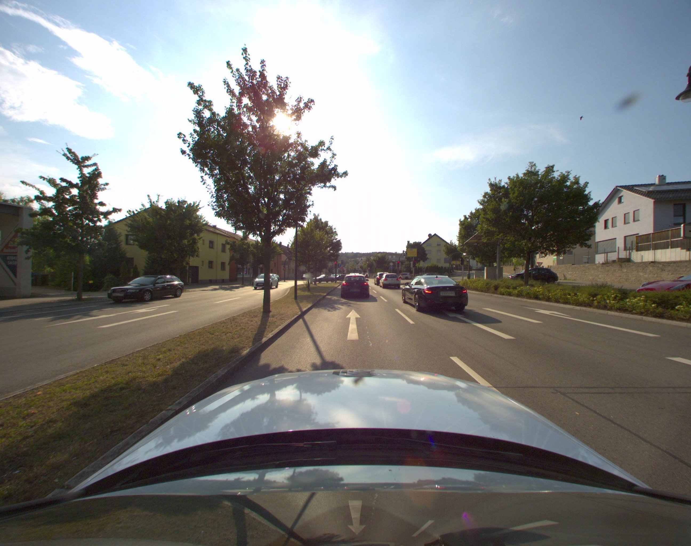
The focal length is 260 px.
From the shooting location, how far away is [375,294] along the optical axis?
18465mm

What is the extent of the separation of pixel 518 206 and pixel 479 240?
340 inches

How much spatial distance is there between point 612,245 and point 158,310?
5049 centimetres

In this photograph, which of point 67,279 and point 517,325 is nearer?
point 517,325

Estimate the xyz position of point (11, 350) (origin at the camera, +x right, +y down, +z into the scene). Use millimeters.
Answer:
(-6771, 1552, 5160)

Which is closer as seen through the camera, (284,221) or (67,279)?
(284,221)

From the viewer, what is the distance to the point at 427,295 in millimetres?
9180

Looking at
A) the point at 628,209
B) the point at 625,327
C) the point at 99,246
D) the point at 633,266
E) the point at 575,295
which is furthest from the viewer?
the point at 628,209

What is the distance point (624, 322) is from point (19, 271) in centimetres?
2777

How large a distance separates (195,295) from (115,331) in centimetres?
1301

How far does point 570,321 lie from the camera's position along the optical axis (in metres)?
7.62

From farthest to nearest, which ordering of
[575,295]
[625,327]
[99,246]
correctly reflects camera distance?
[99,246] > [575,295] > [625,327]

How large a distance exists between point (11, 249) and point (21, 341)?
15.6 meters

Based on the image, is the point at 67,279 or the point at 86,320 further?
the point at 67,279

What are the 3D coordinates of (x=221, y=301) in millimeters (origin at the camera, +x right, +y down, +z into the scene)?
(-7124, 1616, 14255)

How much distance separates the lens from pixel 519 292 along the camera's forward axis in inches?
573

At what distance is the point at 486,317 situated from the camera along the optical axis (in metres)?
8.58

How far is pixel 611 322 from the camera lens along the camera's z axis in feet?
24.3

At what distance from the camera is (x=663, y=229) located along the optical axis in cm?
2842

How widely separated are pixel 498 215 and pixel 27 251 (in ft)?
83.6

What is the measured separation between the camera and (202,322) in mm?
7837

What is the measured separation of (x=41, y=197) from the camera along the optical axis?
1280 centimetres

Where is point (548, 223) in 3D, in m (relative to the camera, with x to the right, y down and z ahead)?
(10.39, -2.50, 13.56)
